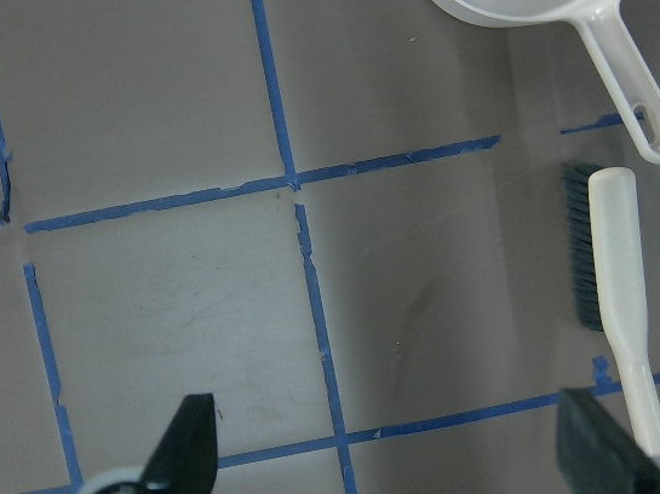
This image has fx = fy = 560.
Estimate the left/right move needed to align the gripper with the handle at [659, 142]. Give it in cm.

The left/right gap between the gripper fingers and the handle at [659, 142] measures 22.2 centimeters right.

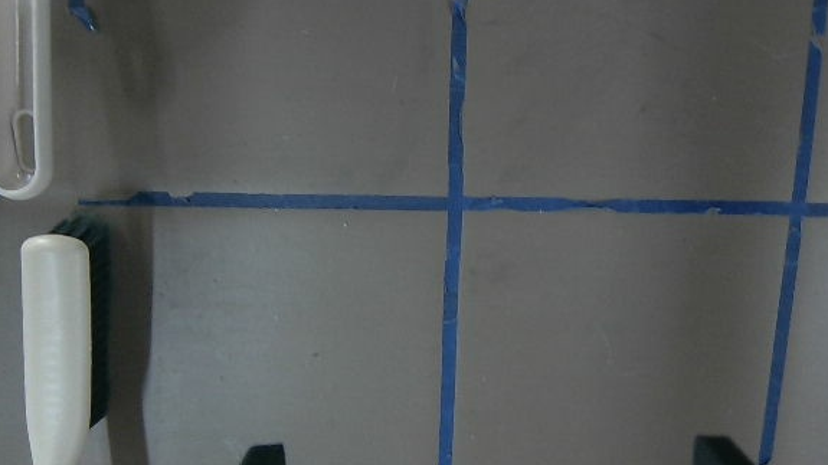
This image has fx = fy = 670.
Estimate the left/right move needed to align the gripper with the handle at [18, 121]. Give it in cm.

The left/right gap between the gripper fingers and the handle at [18, 121] measures 25.4 centimeters left.

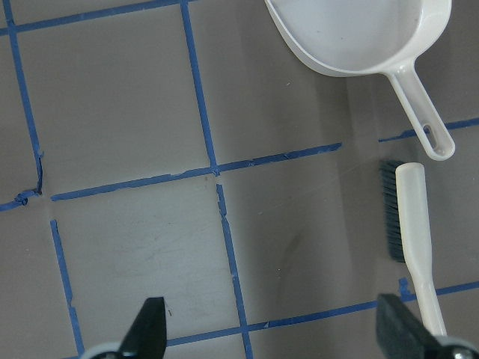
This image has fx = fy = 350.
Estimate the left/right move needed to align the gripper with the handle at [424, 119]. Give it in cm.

The left/right gap between the gripper fingers and the handle at [424, 119] measures 20.8 centimeters right.

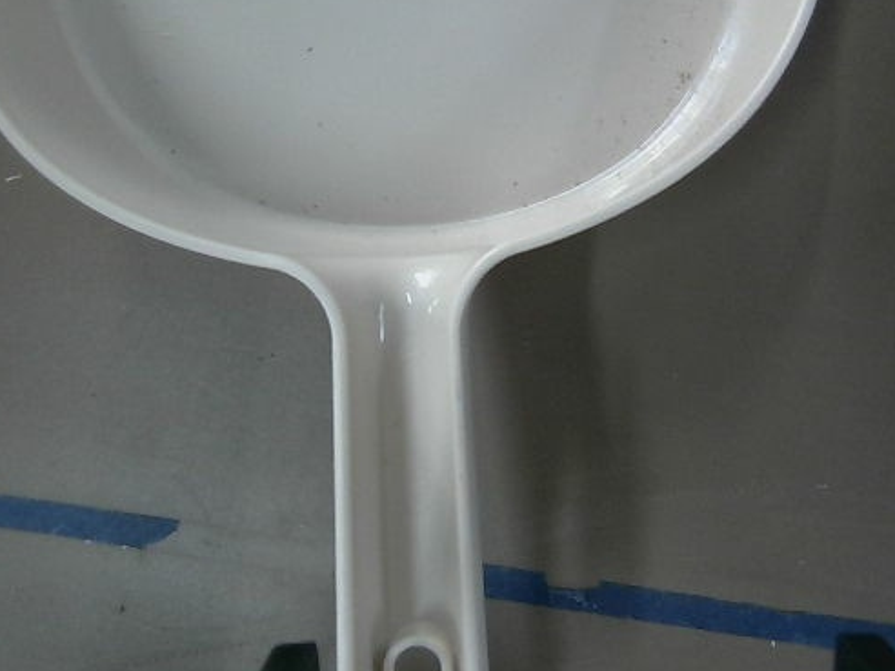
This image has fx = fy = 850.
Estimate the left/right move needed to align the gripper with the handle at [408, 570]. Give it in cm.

The left/right gap between the gripper fingers and the handle at [408, 570] measures 3.3 centimeters left.

